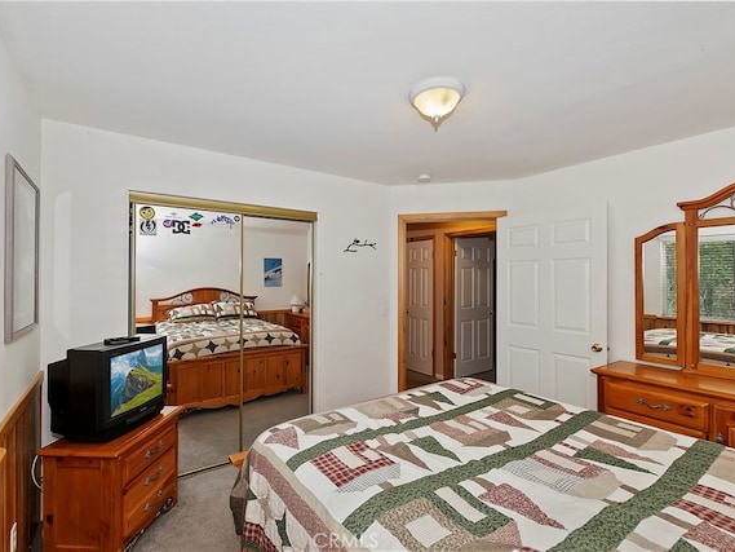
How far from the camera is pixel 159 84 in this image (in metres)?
1.82

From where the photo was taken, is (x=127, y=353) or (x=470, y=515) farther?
(x=127, y=353)

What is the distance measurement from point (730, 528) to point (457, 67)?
1.88 metres

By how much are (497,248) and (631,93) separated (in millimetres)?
1768

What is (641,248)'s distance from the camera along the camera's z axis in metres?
2.81

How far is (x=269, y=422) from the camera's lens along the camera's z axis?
319cm

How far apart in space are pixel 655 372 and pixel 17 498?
368 centimetres

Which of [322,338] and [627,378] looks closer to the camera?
[627,378]

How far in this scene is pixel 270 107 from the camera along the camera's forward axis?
2083 mm

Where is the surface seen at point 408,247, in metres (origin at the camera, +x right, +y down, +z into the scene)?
(0.62, -0.44, 5.72)

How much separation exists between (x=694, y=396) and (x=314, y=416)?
87.7 inches

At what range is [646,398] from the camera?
2418 millimetres

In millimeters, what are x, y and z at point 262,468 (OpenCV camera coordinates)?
(-441, 808, 1554)

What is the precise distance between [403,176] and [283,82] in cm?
184

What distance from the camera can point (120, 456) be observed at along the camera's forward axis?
180 cm

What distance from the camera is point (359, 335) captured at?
3.65 metres

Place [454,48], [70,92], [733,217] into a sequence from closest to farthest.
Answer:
[454,48], [70,92], [733,217]

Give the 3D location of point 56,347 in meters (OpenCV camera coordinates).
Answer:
(-1.89, 0.43, 2.21)

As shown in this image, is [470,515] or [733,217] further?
[733,217]

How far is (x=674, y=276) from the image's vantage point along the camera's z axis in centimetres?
267

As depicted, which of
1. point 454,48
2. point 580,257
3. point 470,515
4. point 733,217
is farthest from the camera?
point 580,257

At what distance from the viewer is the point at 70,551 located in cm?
179

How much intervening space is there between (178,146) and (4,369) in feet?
5.82
